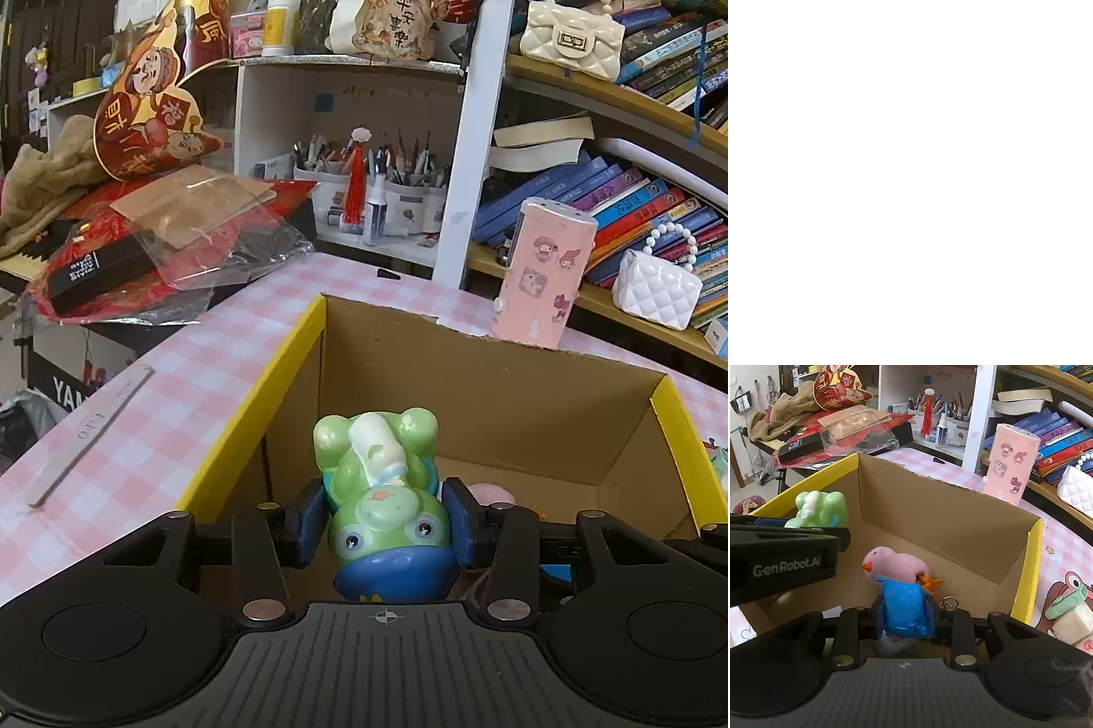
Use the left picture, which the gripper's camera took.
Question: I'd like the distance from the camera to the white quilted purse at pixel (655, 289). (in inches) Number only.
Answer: 17.9

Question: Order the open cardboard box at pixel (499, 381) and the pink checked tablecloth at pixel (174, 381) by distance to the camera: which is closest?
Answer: open cardboard box

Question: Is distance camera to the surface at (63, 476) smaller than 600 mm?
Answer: yes

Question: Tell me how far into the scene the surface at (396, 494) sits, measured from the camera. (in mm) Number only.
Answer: 121

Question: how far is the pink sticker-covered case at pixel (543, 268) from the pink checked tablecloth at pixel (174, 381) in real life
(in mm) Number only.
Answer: 378

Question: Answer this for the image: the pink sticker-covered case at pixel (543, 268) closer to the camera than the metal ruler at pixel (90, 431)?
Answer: no

